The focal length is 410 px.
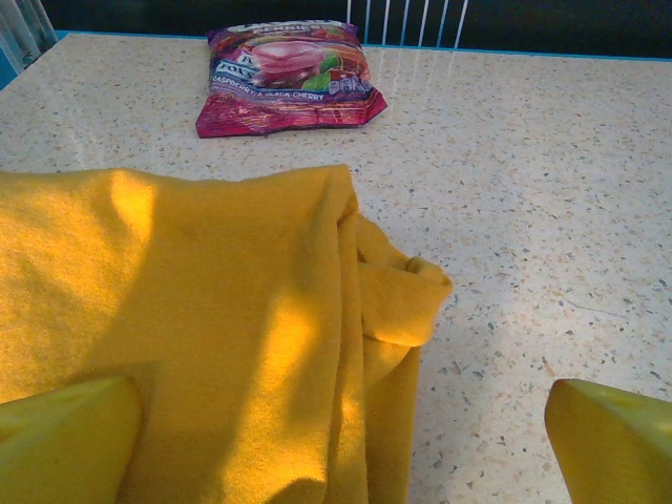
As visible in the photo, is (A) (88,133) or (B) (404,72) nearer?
(A) (88,133)

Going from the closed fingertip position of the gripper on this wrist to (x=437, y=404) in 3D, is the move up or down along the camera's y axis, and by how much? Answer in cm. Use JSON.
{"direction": "down", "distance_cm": 2.7}

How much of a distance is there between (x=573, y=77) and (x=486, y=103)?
104mm

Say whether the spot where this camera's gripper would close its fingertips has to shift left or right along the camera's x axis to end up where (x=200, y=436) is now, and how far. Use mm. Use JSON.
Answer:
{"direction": "left", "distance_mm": 32}

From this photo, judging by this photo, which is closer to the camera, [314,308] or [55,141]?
[314,308]

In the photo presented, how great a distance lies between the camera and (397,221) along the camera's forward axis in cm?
23.0

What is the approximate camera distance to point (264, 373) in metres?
0.098

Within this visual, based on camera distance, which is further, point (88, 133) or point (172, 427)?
point (88, 133)

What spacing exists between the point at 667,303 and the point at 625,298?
2.0 cm

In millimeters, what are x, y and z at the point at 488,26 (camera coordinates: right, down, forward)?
(150, -221, 397)

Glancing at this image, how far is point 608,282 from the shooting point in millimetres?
205

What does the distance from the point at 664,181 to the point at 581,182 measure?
5.6 cm

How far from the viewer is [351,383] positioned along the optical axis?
104mm

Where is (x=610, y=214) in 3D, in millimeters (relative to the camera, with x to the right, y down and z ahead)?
(162, -22, 239)

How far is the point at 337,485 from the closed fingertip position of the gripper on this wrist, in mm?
21

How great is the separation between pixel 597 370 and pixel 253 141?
0.233m

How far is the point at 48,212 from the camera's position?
113mm

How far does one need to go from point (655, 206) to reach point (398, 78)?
0.208 m

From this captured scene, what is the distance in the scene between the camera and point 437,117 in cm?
30.4

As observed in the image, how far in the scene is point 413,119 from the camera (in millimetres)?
301

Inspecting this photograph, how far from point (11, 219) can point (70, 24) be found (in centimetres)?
41.5

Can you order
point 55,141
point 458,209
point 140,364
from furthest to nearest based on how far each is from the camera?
point 55,141 > point 458,209 > point 140,364

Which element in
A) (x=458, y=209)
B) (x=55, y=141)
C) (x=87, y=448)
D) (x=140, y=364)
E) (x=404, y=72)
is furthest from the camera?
(x=404, y=72)

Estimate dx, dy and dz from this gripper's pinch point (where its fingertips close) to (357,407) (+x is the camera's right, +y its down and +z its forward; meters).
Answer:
(0.004, 0.005, 0.010)

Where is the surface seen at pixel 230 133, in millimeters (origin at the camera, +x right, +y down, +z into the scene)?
(-71, -79, 273)

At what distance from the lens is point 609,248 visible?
0.724 feet

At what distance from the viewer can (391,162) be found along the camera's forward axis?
26.5 centimetres
